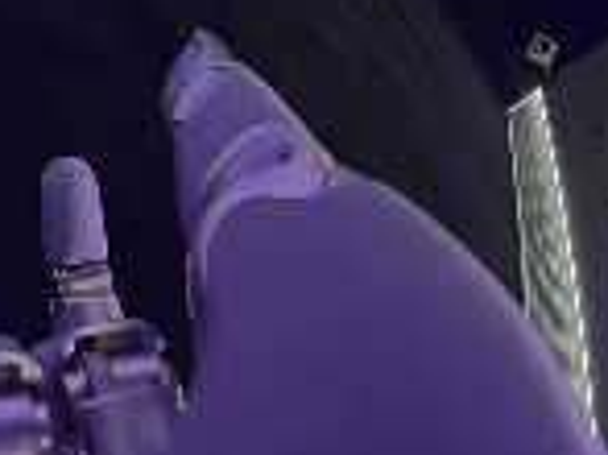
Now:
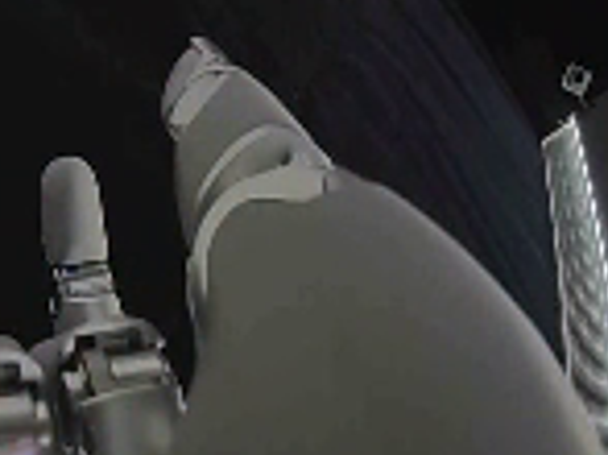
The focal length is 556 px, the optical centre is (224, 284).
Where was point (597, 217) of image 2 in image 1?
[560, 186]
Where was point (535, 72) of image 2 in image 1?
[501, 39]
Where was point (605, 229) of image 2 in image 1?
[568, 200]
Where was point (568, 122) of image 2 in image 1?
[533, 91]
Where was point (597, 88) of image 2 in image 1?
[563, 59]
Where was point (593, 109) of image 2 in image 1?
[559, 80]
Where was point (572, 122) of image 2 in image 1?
[537, 91]
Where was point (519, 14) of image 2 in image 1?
out of view
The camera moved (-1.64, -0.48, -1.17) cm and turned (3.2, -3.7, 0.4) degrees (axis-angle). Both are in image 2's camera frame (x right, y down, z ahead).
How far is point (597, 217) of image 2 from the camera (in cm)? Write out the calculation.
Same point in image 1: (560, 186)
Lens distortion: too large to triangulate
Depth by eye ≈ 201.3 cm
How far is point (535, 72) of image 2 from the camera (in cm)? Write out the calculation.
Same point in image 1: (501, 39)
Lens distortion: too large to triangulate
Depth by eye ≈ 250.1 cm
